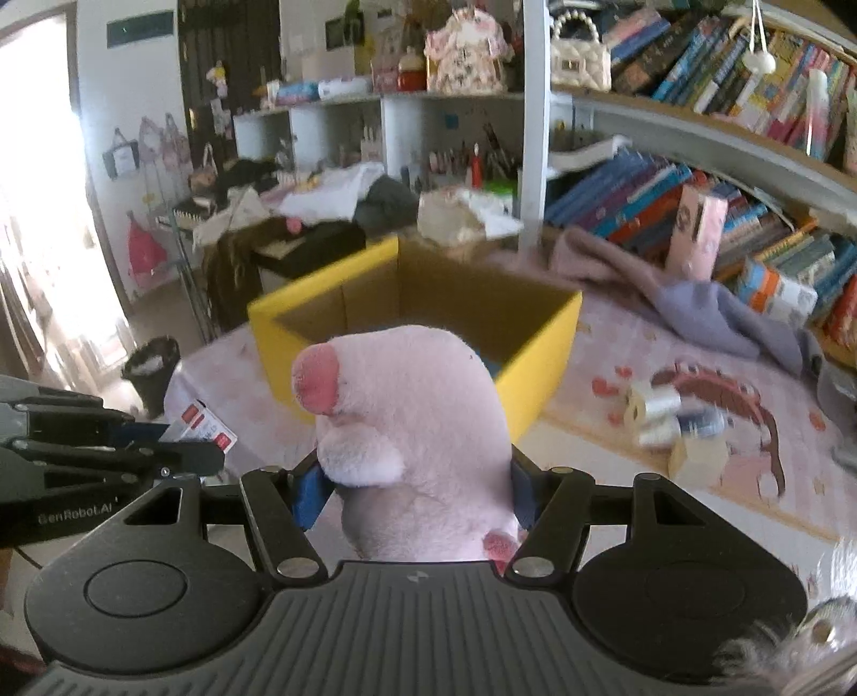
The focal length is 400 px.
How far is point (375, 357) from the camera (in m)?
0.110
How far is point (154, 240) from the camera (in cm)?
204.4
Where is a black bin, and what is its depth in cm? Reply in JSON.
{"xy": [153, 370], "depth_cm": 120.8}
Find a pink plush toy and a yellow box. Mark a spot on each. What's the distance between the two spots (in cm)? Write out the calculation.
Pink plush toy: at (413, 429), depth ≈ 10.6 cm
Yellow box: at (541, 370), depth ≈ 33.4 cm
Offset in the image plane ≈ 11.0 cm
Depth offset = 33.4 - 10.6 = 22.8 cm
Total distance = √(offset in the image plane² + depth offset²) = √(11.0² + 22.8²) = 25.3 cm
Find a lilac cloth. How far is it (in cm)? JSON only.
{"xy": [697, 305], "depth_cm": 46.4}
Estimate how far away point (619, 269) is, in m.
0.542
